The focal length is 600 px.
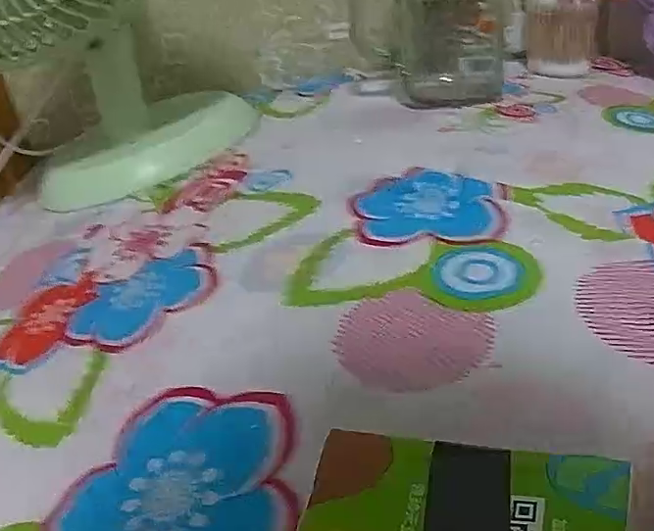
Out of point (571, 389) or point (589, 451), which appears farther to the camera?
point (571, 389)

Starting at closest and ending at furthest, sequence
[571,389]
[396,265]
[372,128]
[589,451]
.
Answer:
[589,451]
[571,389]
[396,265]
[372,128]

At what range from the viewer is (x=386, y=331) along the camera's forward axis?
0.21 meters

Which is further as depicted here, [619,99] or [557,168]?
[619,99]

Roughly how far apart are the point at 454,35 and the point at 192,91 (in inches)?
9.99

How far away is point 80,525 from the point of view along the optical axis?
0.16m

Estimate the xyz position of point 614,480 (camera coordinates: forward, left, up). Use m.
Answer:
(0.108, -0.059, -0.043)

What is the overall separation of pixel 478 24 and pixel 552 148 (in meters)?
0.12

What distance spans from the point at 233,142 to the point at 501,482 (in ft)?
1.13

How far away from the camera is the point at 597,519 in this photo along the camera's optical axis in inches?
3.98

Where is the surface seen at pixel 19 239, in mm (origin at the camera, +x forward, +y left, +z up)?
(374, 208, 30)

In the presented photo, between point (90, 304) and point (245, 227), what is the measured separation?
0.08 meters

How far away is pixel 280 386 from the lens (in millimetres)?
194

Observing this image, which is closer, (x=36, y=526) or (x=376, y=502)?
(x=376, y=502)

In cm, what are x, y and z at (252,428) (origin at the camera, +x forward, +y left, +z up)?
(18.1, 2.4, -4.9)

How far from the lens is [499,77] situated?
40.4cm

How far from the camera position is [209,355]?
8.55 inches

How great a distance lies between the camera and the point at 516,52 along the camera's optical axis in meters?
0.51

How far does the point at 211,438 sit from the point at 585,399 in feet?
0.38

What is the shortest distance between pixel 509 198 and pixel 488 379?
12.6 cm

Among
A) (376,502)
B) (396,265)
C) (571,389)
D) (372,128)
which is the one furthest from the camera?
(372,128)

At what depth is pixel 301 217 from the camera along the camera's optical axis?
0.971ft

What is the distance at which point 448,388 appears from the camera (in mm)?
178
